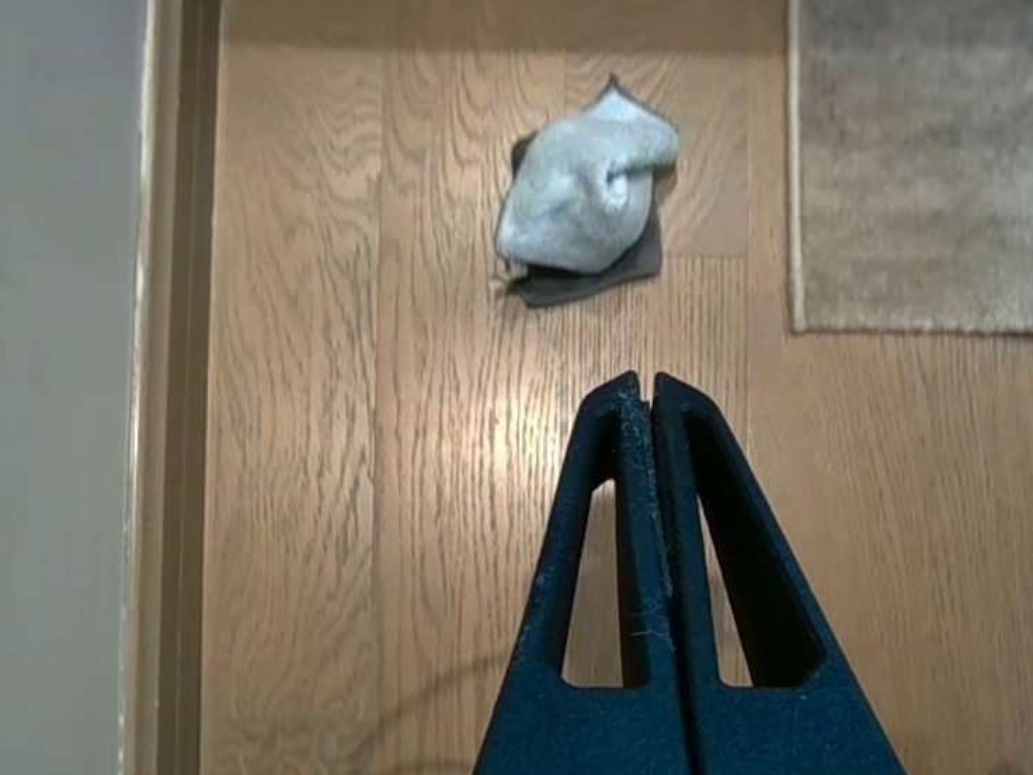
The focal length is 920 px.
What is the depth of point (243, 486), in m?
0.62
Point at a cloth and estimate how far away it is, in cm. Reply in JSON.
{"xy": [584, 194], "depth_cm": 52.9}
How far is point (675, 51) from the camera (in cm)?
62.8
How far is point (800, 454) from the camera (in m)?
0.62
